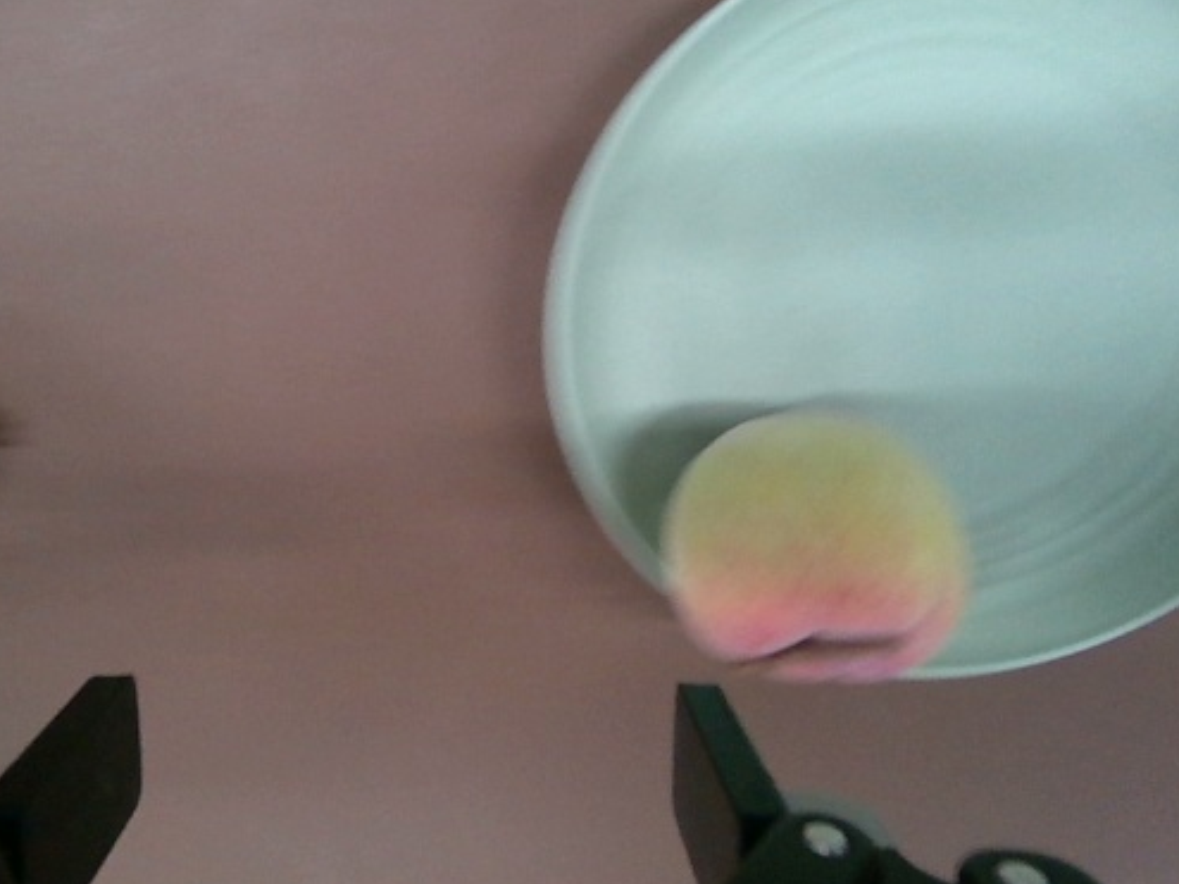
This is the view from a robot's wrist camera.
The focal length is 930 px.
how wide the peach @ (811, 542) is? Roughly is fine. Approximately 78 mm.
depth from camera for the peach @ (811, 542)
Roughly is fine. Approximately 232 mm.
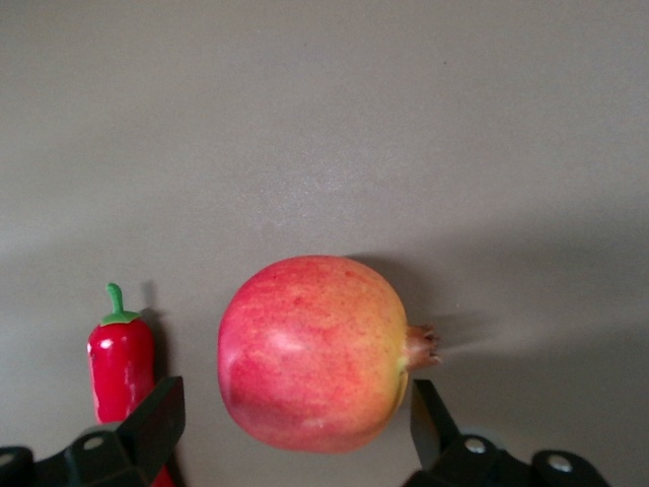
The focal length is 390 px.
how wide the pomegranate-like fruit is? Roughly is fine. Approximately 71 mm.
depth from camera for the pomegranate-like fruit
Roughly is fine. Approximately 128 mm.
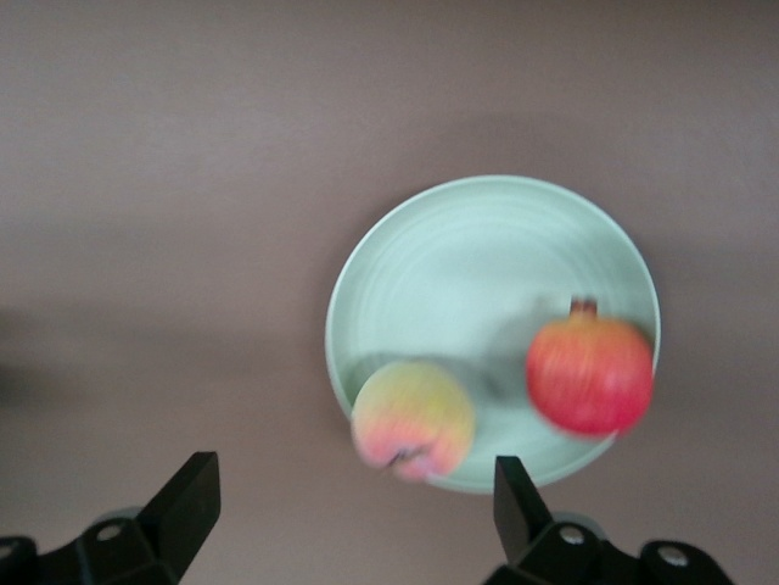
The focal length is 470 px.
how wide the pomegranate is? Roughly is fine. Approximately 76 mm.
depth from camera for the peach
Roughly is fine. Approximately 289 mm.
